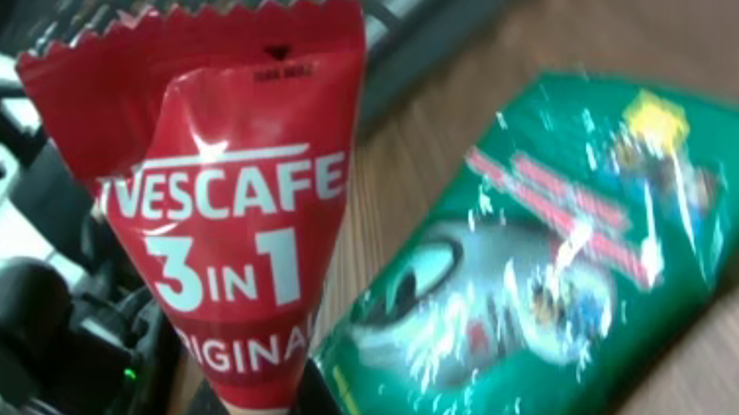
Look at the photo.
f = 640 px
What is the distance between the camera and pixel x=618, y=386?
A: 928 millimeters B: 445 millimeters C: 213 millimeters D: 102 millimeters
C: 213 millimeters
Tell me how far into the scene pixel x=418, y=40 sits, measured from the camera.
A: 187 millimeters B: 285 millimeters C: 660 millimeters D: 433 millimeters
D: 433 millimeters
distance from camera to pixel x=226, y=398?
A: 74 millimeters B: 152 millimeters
A: 74 millimeters
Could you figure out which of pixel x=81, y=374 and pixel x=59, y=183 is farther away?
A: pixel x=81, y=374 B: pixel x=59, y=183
A: pixel x=81, y=374
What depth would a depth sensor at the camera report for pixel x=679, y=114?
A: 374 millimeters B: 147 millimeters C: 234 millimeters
C: 234 millimeters
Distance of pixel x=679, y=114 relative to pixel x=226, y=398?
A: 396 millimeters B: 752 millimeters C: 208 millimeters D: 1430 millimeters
C: 208 millimeters
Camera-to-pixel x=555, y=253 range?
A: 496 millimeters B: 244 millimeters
B: 244 millimeters
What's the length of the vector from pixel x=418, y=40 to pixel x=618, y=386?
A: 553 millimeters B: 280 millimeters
B: 280 millimeters
